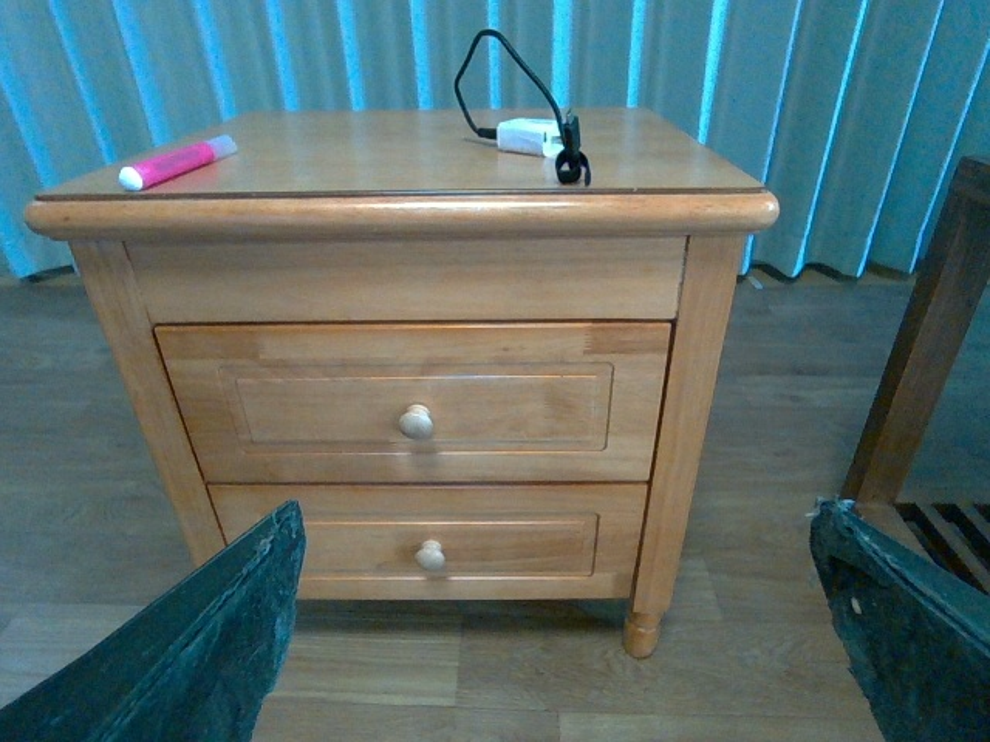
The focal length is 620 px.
Where along the depth axis is the round knob at [416, 422], counting from the camera? (Unit: cm) Round it. 45
What lateral correction lines the TCP up with the round knob at [416, 422]? (Unit: cm) Round it. Positive means left. +7
